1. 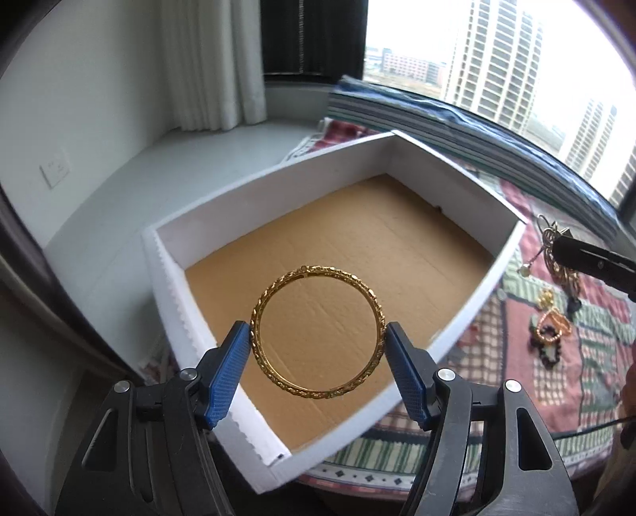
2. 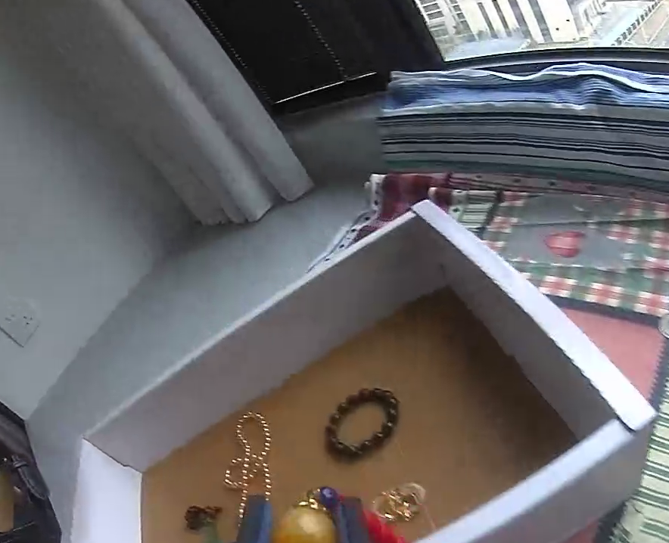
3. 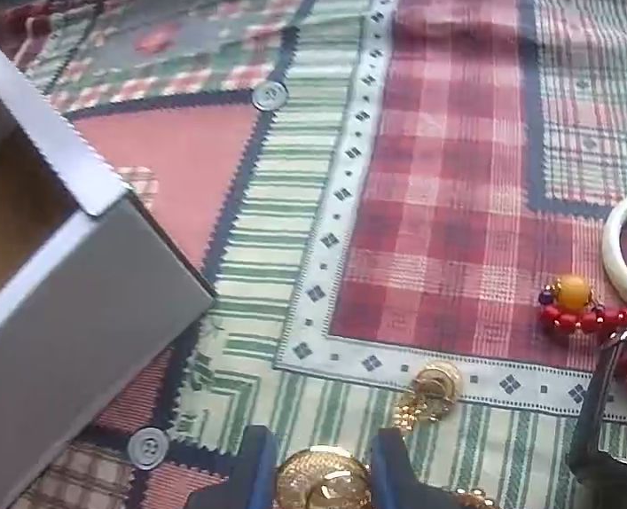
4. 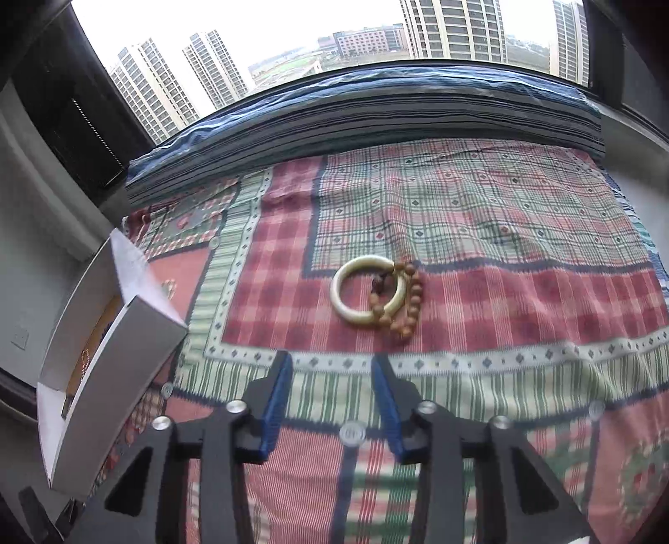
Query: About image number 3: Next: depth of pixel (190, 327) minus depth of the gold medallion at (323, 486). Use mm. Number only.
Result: 178
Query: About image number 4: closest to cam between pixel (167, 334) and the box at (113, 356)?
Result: box at (113, 356)
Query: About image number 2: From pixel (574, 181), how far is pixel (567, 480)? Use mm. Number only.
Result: 431
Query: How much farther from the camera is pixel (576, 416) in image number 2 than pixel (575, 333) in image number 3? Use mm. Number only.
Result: 52
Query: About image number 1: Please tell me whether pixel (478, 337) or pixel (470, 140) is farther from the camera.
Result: pixel (470, 140)
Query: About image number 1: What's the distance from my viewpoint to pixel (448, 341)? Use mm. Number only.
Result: 183
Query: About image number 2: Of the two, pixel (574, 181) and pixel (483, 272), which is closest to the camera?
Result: pixel (483, 272)
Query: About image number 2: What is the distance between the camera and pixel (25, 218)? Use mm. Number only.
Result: 875
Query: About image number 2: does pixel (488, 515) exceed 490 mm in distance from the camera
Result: No
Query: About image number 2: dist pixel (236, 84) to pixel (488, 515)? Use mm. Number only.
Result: 798
